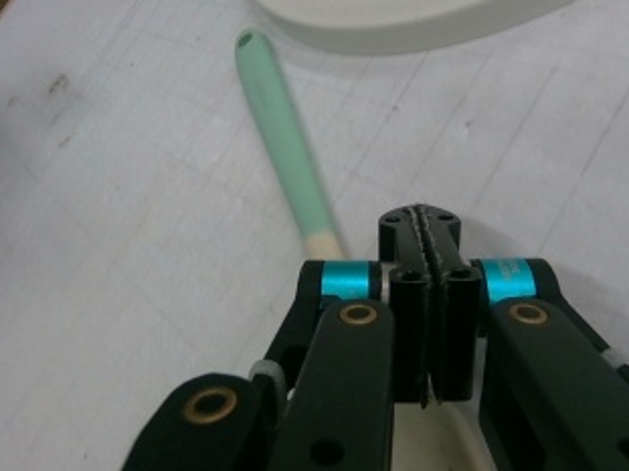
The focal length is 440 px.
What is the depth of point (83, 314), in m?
0.167
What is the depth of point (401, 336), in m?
0.075
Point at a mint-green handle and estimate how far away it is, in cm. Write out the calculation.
Pixel: (263, 83)
Opposite edges: (264, 140), (300, 126)
Size in the image = sqrt((300 - 264)^2 + (140 - 126)^2) = 39 px
Real size: about 1.4 cm
Depth = focal length * real size / size in the image = 440 * 1.4 / 39 = 15.8 cm
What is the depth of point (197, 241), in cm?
15.3
